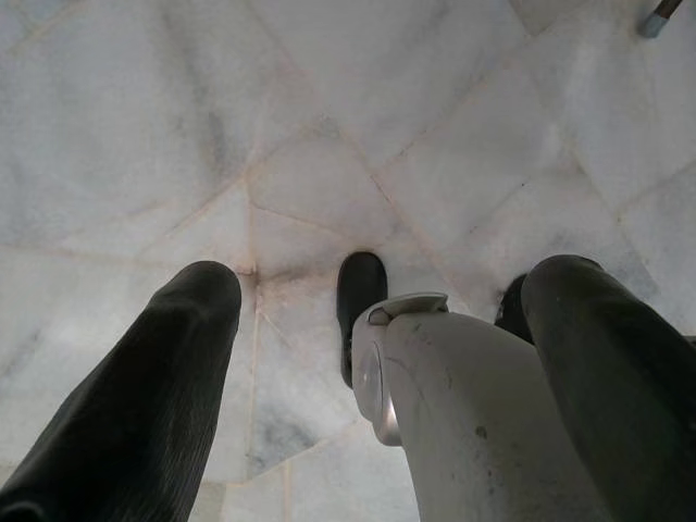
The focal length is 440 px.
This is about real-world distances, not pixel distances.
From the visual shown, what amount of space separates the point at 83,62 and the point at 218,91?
0.174 metres

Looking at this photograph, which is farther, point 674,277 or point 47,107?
point 674,277

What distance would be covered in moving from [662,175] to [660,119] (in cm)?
7.7

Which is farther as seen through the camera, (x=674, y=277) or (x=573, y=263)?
(x=674, y=277)

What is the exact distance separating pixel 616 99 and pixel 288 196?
46.1cm

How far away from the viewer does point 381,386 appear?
28.1 centimetres

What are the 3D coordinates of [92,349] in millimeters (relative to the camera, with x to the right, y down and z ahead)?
(-353, 121, 600)

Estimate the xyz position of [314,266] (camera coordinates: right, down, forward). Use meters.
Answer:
(-0.049, 0.009, 0.594)

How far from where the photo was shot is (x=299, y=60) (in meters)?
0.568

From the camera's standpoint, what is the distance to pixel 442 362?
17.3cm

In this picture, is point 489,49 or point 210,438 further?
point 489,49

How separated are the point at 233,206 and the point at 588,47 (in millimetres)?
518

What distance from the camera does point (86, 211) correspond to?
1.908 feet

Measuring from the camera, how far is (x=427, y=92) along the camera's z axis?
58.0cm

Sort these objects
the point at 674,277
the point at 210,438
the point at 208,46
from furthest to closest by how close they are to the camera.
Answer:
the point at 674,277, the point at 208,46, the point at 210,438

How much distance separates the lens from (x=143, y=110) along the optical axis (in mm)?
570

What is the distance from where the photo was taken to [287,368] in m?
0.605

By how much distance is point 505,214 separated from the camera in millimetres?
601

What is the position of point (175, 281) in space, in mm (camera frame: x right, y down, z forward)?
(-34, 4, 87)

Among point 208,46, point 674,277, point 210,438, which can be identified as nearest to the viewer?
point 210,438

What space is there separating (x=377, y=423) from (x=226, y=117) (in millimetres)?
446

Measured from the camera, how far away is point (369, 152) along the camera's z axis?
583mm

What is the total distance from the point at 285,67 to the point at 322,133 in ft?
0.311
